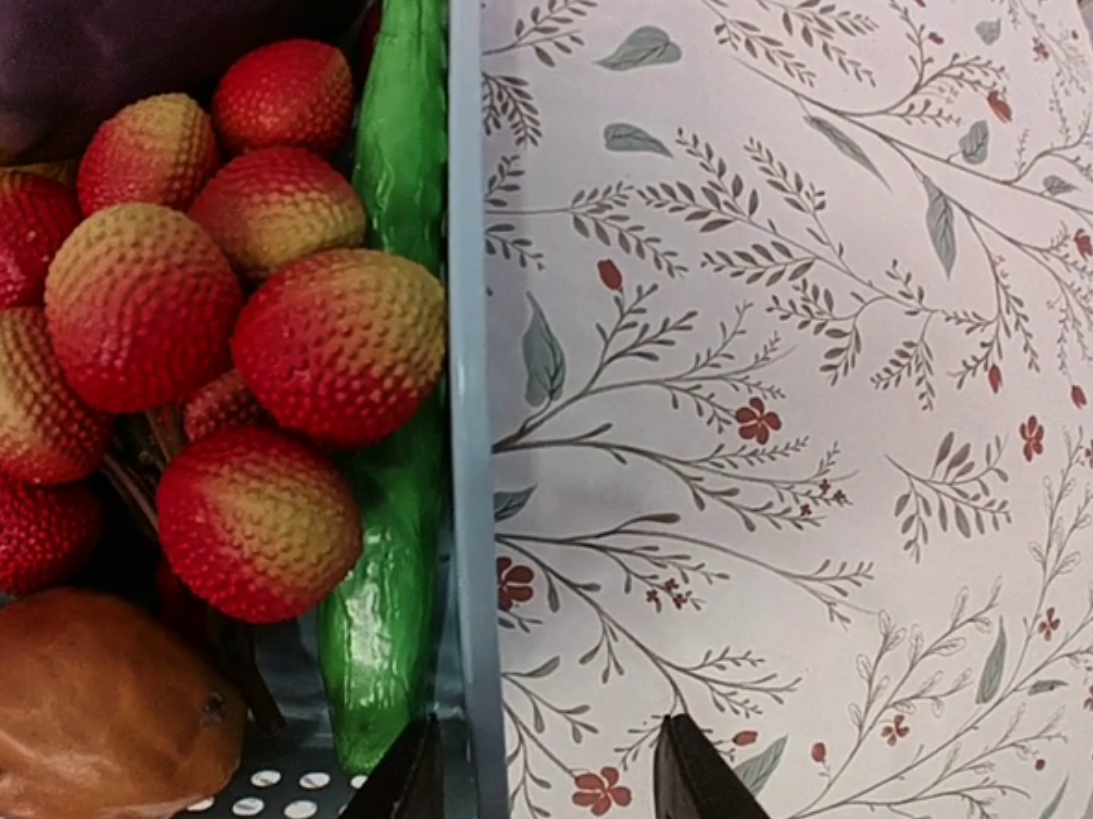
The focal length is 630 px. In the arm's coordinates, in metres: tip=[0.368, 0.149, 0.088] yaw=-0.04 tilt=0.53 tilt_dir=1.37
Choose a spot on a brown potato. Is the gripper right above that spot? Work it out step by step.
Brown potato: pixel (89, 725)
Going straight down, the gripper lands at: (519, 624)
Gap right in the image ≈ -0.089 m
Gap up in the image ≈ -0.005 m
Image right, in the arm's axes = (cos(yaw), sin(yaw)) = (cos(-0.04), sin(-0.04)) = (0.999, -0.040)
Image up, in the arm's axes = (-sin(yaw), cos(yaw)) = (0.040, 0.999)
Move = gap right * image right + gap up * image up = -0.089 * (0.999, -0.040) + (-0.005) * (0.040, 0.999) = (-0.089, -0.001) m
Target = tip + move = (0.368, 0.149) + (-0.089, -0.001) = (0.279, 0.148) m
Distance to move = sqrt((-0.089)^2 + (-0.001)^2) = 0.089 m
Lined up (within 0.02 m)? 0.089 >= 0.02, so no
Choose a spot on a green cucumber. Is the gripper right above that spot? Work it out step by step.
Green cucumber: pixel (378, 617)
Going straight down, the gripper lands at: (519, 624)
Gap right in the image ≈ -0.034 m
Gap up in the image ≈ 0.012 m
Image right, in the arm's axes = (cos(yaw), sin(yaw)) = (cos(-0.04), sin(-0.04)) = (0.999, -0.040)
Image up, in the arm's axes = (-sin(yaw), cos(yaw)) = (0.040, 0.999)
Move = gap right * image right + gap up * image up = -0.034 * (0.999, -0.040) + 0.012 * (0.040, 0.999) = (-0.033, 0.013) m
Target = tip + move = (0.368, 0.149) + (-0.033, 0.013) = (0.335, 0.162) m
Distance to move = sqrt((-0.033)^2 + 0.013^2) = 0.035 m
Lined up (within 0.02 m)? 0.035 >= 0.02, so no
